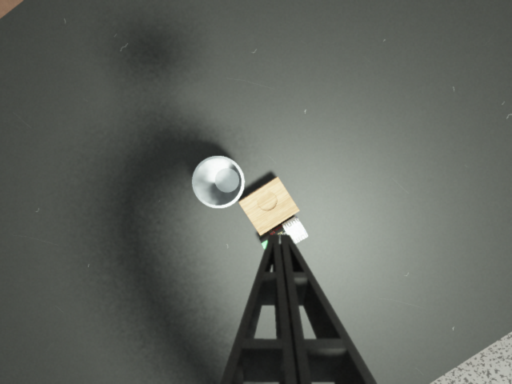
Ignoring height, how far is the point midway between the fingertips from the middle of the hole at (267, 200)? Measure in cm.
0.7 cm
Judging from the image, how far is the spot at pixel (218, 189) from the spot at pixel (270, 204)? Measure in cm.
7.9 cm
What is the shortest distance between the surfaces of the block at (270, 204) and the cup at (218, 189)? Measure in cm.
0.9 cm
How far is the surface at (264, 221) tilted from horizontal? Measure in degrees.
0 degrees
